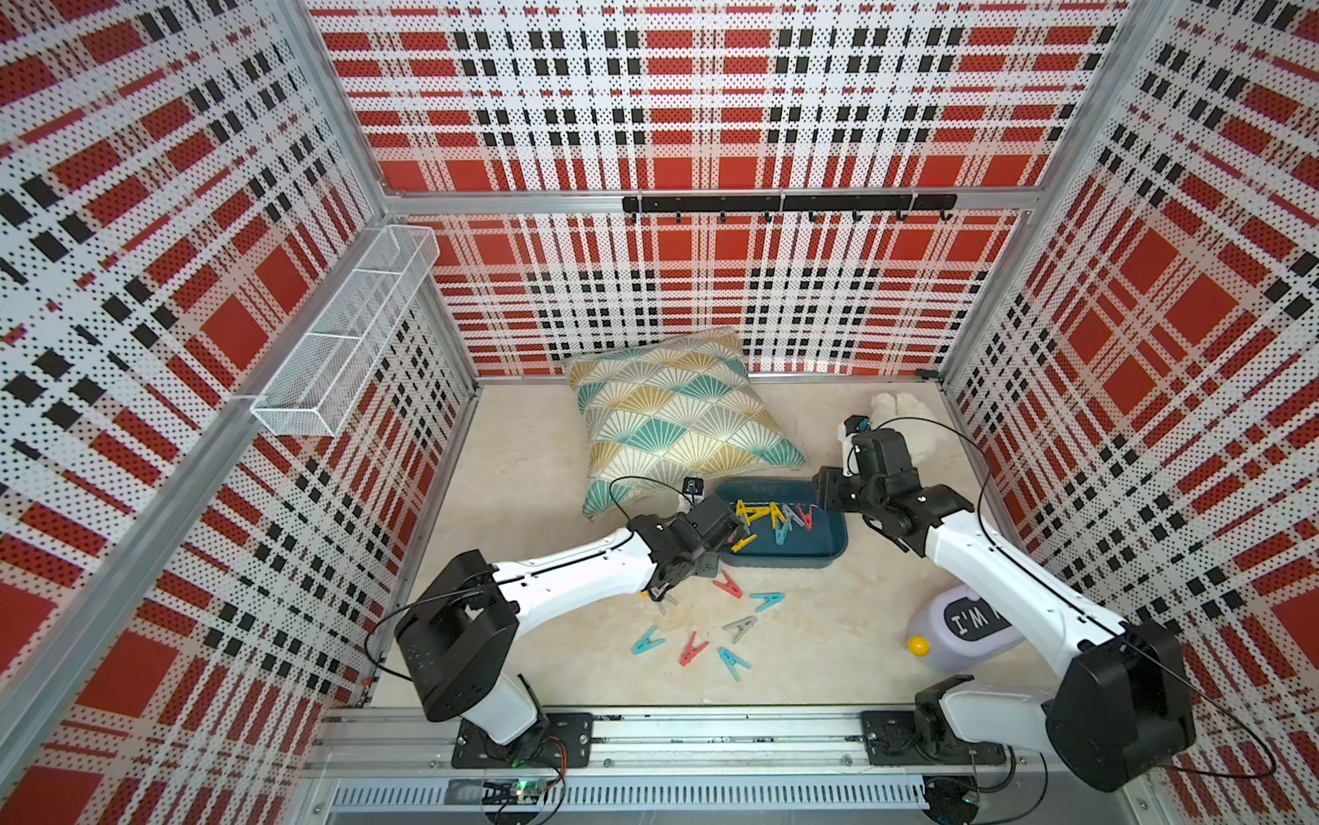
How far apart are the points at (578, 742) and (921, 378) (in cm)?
109.4
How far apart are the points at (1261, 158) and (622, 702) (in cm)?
109.7
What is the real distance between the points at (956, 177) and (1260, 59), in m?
0.369
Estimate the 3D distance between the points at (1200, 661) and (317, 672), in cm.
124.5
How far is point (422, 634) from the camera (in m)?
0.460
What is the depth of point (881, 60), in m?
0.766
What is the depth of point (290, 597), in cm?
71.7
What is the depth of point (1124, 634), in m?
0.429
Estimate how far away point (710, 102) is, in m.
0.809
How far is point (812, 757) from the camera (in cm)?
74.4
